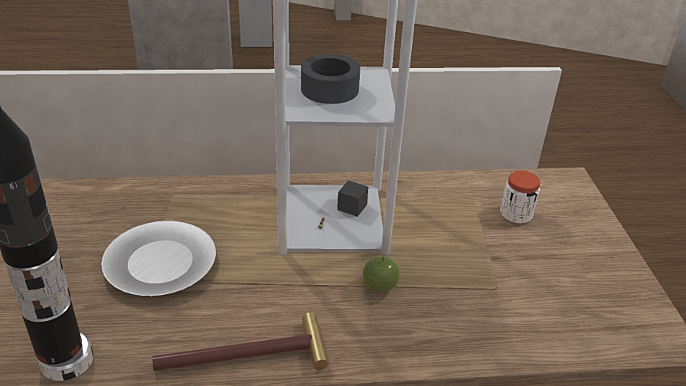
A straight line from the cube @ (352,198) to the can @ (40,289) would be 0.7 meters long.
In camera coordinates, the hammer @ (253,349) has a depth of 1.2 meters.
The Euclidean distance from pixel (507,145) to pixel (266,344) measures 1.1 meters.
